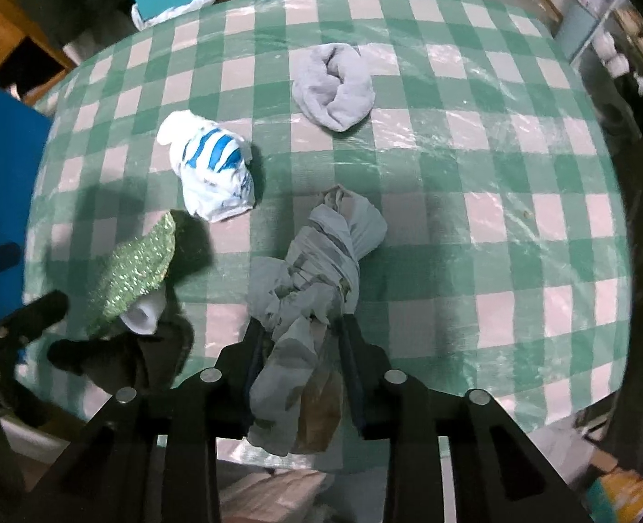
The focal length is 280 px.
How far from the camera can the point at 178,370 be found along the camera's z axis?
0.530 feet

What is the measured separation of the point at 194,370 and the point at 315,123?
7.52 inches

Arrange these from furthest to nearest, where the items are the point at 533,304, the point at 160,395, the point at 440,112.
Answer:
1. the point at 440,112
2. the point at 533,304
3. the point at 160,395

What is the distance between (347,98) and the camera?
0.499ft

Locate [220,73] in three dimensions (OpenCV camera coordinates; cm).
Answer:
(-8.5, -16.3, 19.6)

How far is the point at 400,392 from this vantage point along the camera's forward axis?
0.237 ft

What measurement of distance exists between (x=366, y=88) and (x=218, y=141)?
9.5cm

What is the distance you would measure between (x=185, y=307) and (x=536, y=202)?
0.863 ft

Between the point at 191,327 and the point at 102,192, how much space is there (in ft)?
0.49

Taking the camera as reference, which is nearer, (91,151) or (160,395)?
(160,395)

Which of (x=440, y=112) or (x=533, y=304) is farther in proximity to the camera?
(x=440, y=112)

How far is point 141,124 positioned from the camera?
0.643 feet

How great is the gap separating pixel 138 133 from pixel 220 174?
0.449 feet

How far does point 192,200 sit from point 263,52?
0.496ft

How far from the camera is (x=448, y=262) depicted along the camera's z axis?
6.63 inches

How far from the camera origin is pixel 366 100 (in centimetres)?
15.6

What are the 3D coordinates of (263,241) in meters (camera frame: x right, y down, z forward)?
(-0.038, -0.013, 0.181)

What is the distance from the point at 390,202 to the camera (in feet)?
0.58

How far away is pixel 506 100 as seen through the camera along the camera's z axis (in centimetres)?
17.1

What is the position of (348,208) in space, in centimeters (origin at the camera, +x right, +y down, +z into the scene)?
(1.4, -2.7, 14.3)

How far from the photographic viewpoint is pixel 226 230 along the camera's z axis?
0.18 metres

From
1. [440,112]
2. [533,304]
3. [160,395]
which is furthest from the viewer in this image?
[440,112]

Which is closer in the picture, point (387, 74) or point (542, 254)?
point (542, 254)
